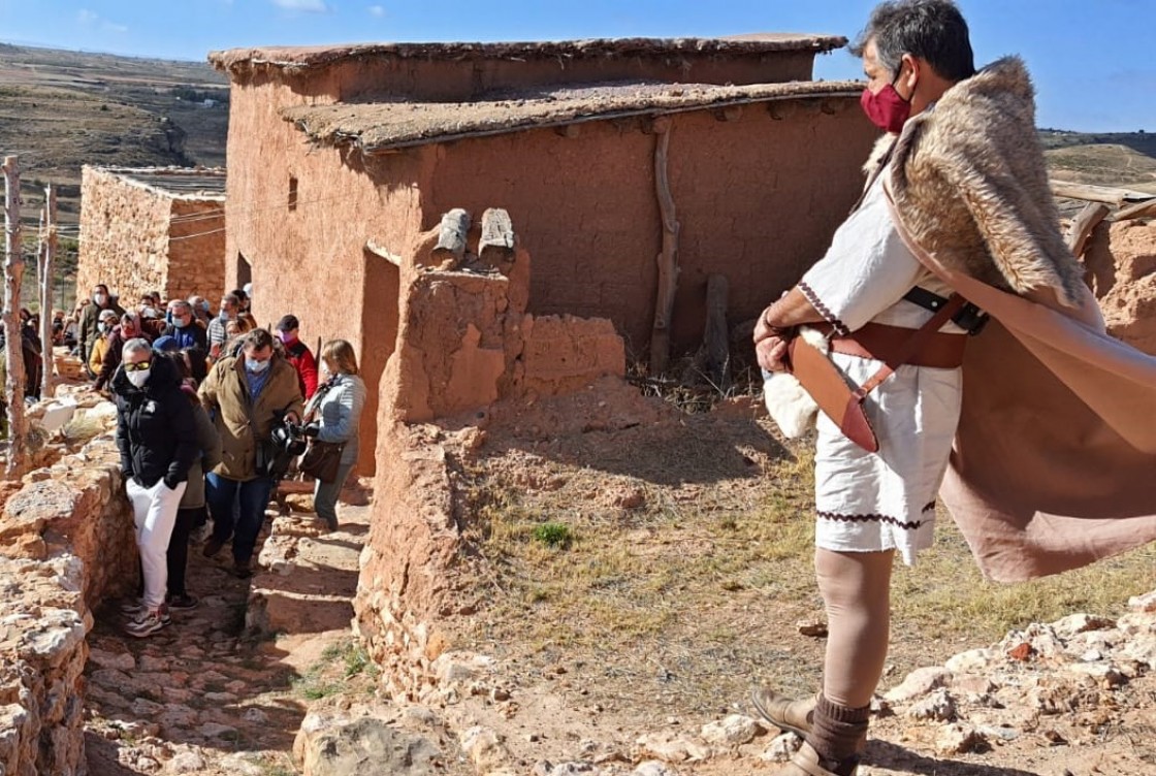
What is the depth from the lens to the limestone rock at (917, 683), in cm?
453.9
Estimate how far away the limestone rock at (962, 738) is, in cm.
395.9
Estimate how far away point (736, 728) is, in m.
4.344
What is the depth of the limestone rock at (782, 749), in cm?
405.9
